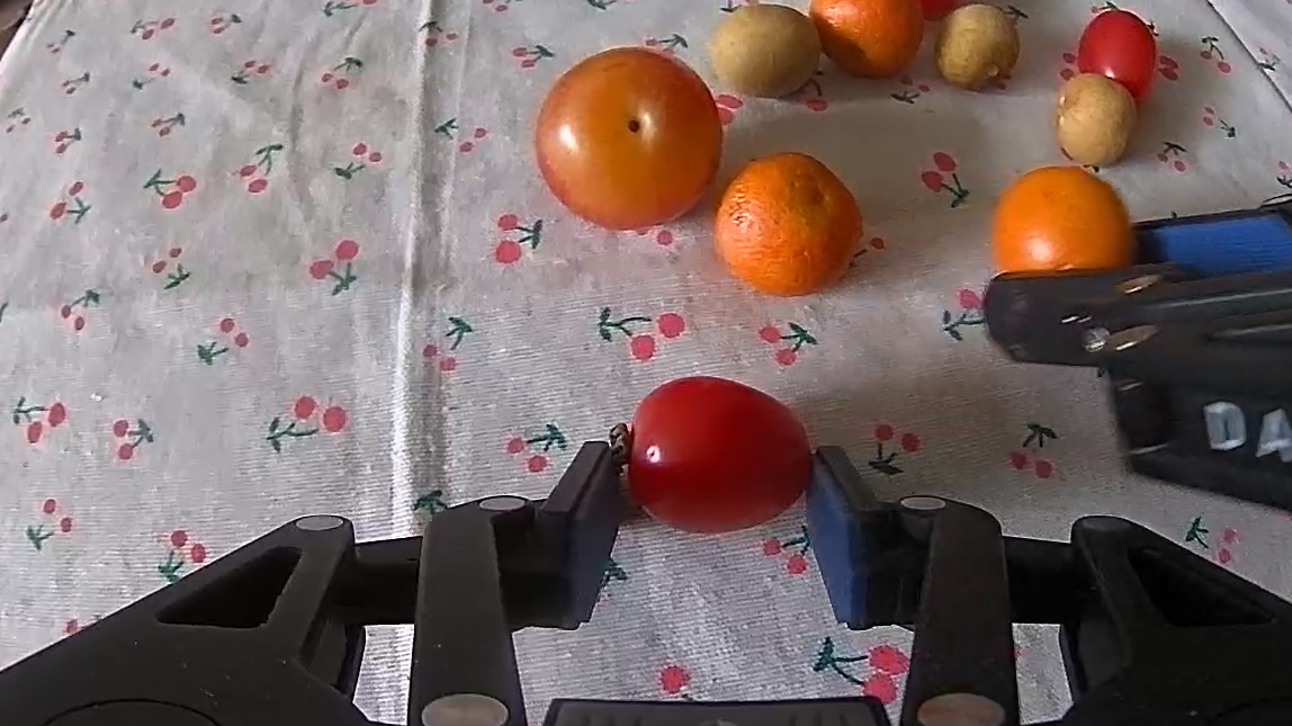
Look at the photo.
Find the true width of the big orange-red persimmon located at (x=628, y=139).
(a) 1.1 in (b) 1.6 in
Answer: b
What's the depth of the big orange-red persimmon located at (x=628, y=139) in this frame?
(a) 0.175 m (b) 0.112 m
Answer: a
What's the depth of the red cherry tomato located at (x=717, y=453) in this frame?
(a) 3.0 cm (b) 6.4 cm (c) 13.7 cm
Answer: c
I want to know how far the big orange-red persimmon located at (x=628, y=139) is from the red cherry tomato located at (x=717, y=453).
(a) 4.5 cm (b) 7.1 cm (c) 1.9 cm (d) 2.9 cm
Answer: b
